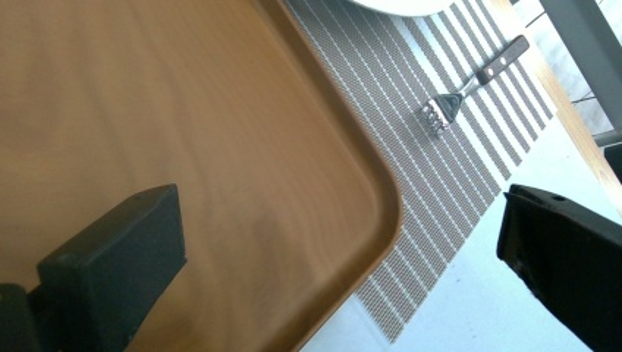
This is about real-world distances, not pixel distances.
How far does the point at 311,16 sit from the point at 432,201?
139 mm

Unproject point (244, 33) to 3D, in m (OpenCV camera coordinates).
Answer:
(-0.035, -0.075, 0.166)

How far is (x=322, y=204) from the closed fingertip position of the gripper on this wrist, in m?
0.05

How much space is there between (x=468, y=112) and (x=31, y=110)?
26.4 centimetres

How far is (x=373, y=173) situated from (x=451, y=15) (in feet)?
0.59

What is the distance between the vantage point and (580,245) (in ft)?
0.23

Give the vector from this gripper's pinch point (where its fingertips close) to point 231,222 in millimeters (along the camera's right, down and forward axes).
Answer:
(-44, 14, 30)

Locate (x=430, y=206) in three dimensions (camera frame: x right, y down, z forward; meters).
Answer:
(0.078, 0.020, 0.206)

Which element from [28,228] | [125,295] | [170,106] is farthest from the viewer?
[170,106]

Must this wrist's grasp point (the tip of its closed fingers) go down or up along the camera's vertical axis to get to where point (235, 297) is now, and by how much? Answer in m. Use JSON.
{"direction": "down", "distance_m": 0.045}

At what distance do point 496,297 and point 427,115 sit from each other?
0.441 feet

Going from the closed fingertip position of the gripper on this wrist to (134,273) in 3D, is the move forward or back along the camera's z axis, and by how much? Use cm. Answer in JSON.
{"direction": "back", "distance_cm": 4.5}

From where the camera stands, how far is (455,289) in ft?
0.66

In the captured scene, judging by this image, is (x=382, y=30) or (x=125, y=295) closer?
(x=125, y=295)

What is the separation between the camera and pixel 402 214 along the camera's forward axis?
0.579ft

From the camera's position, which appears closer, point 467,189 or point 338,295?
point 338,295

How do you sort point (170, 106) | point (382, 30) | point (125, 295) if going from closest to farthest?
point (125, 295) < point (170, 106) < point (382, 30)

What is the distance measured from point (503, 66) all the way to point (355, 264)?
9.40 inches

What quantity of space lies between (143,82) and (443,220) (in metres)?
0.19

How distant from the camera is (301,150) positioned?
6.54 inches

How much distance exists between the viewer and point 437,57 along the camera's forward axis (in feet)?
0.80

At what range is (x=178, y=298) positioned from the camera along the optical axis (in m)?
0.13

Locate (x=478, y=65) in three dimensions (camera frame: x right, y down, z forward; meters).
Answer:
(0.144, -0.094, 0.271)

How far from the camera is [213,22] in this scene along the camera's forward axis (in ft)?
0.52

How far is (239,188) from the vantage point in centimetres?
14.7

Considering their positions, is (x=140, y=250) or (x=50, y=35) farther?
(x=50, y=35)

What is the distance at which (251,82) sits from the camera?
0.16 metres
